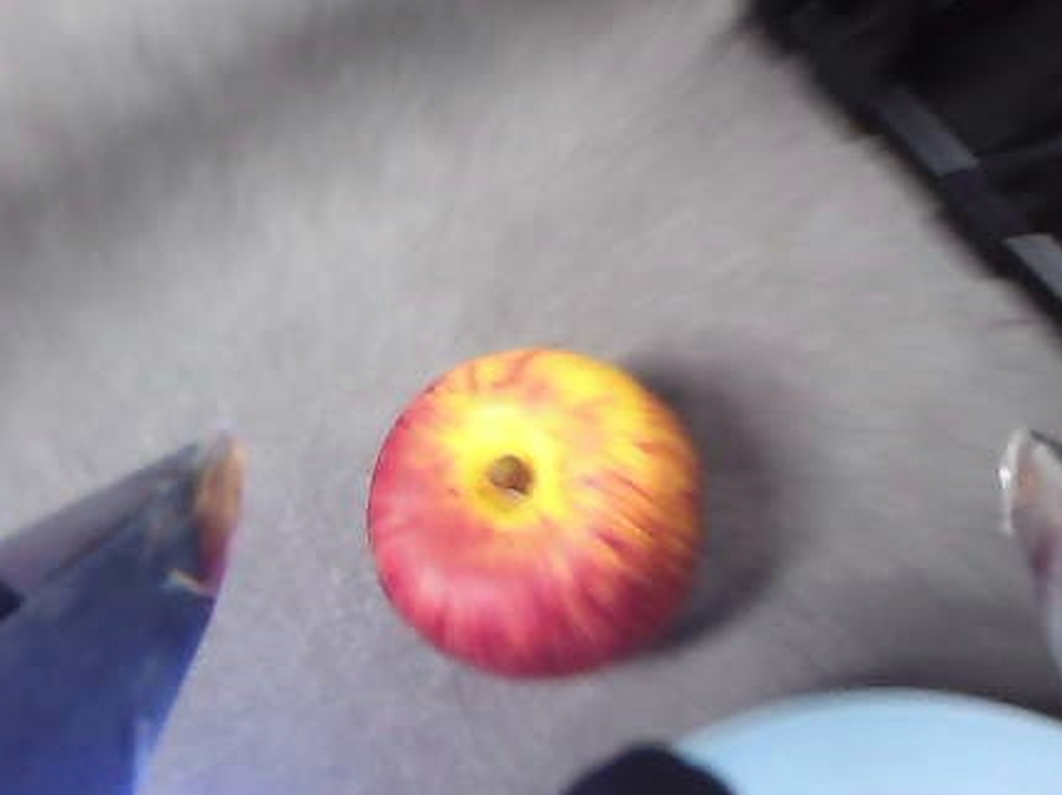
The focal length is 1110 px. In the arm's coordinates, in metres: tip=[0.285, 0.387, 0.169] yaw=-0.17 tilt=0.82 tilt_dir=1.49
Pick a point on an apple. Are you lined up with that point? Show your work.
Apple: pixel (534, 507)
Going straight down, the gripper lands at: (670, 584)
Error right in the image ≈ -0.027 m
Error up in the image ≈ 0.014 m
Image right, in the arm's axes = (cos(yaw), sin(yaw)) = (cos(-0.17), sin(-0.17)) = (0.986, -0.169)
Image up, in the arm's axes = (-sin(yaw), cos(yaw)) = (0.169, 0.986)
Move = error right × image right + error up × image up = -0.027 × (0.986, -0.169) + 0.014 × (0.169, 0.986) = (-0.024, 0.018) m
New position = tip + move = (0.285, 0.387) + (-0.024, 0.018) = (0.261, 0.405) m
Length of the move = √((-0.024)² + 0.018²) = 0.030 m
Lined up (within 0.02 m)? 0.030 ≥ 0.02, so no
